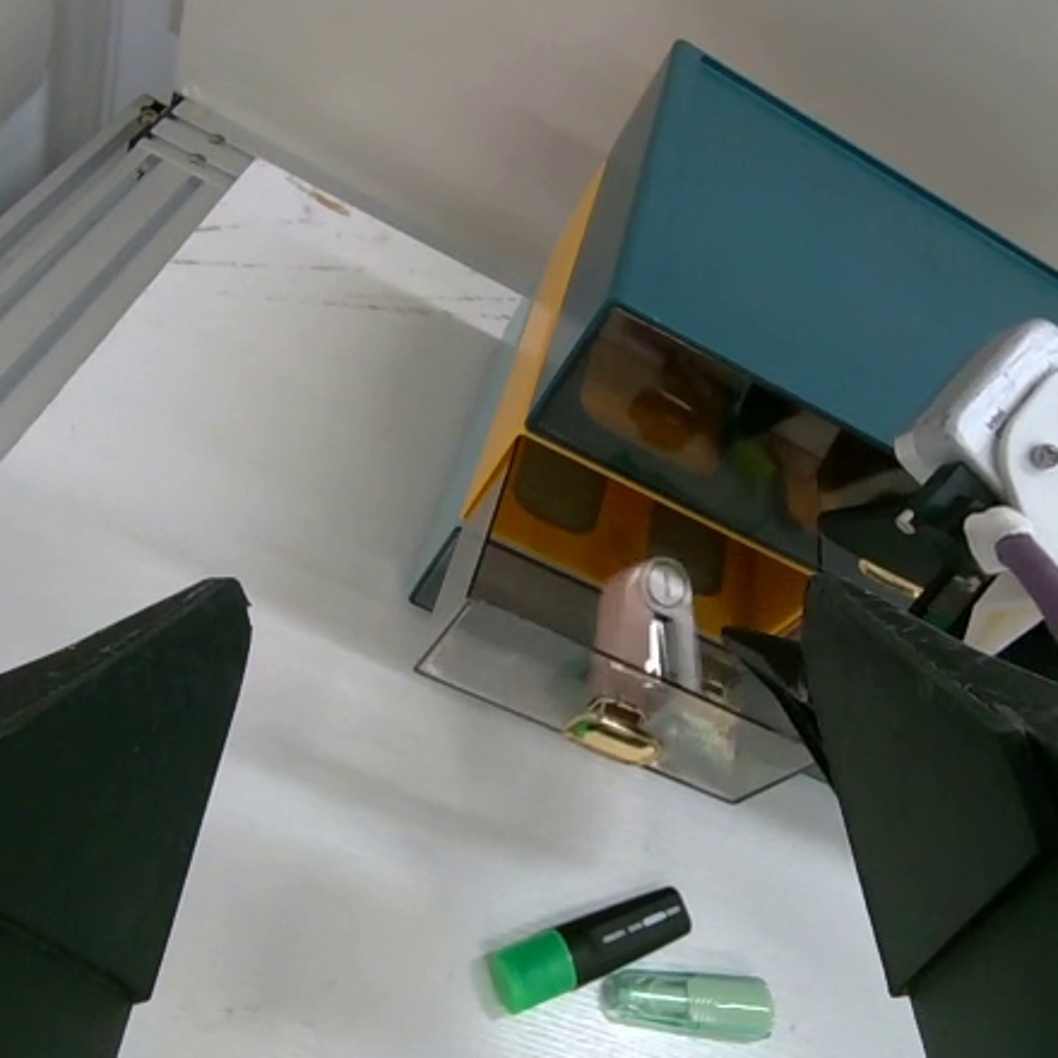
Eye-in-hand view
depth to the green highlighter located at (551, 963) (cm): 40.9
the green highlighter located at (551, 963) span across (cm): 2.6
